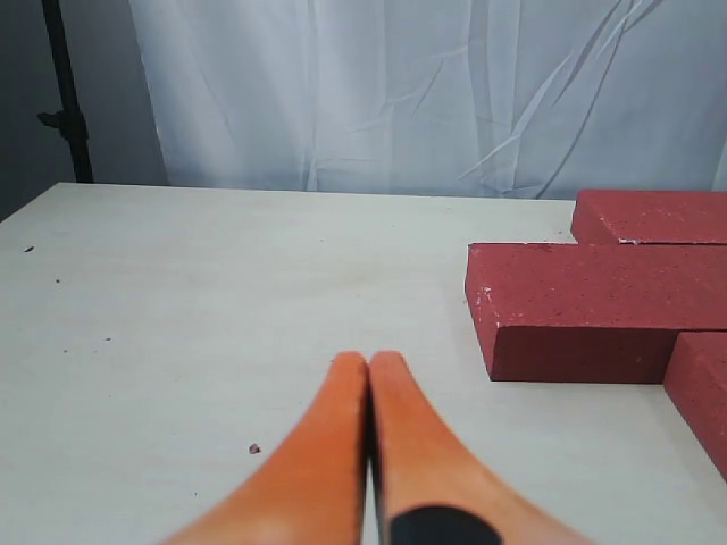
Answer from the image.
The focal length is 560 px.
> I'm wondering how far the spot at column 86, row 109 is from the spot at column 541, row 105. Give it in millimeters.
613 millimeters
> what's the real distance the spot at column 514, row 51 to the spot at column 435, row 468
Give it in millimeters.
687 millimeters
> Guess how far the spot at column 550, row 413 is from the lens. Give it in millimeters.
381 millimeters
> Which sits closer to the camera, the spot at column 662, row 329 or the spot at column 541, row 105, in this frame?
the spot at column 662, row 329
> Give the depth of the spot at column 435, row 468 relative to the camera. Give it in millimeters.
74 millimeters
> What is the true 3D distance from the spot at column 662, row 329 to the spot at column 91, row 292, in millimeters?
460 millimeters
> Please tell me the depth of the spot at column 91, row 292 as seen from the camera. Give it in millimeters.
501 millimeters
